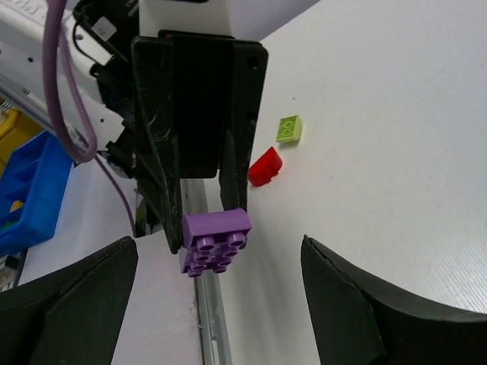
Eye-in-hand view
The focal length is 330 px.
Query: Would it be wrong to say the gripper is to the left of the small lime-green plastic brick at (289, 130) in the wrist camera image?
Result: no
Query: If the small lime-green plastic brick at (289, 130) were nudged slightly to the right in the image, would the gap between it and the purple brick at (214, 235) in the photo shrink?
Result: no
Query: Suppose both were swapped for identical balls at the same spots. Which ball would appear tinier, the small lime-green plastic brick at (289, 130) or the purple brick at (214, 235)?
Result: the small lime-green plastic brick
